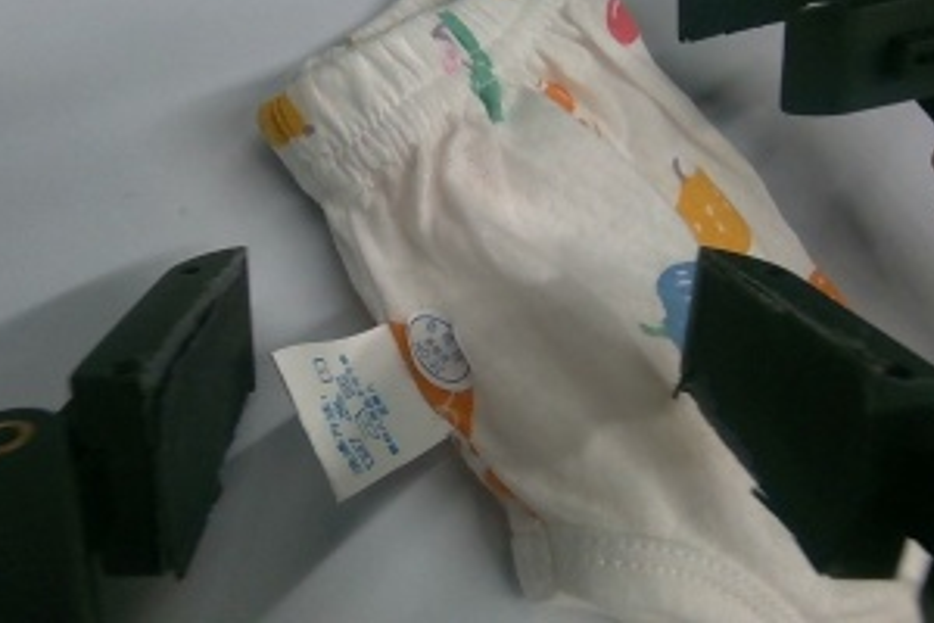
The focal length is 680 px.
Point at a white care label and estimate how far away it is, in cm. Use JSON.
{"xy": [350, 412], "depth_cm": 9.6}
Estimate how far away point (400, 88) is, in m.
0.119
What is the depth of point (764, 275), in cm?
8.5
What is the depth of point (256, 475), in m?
0.104
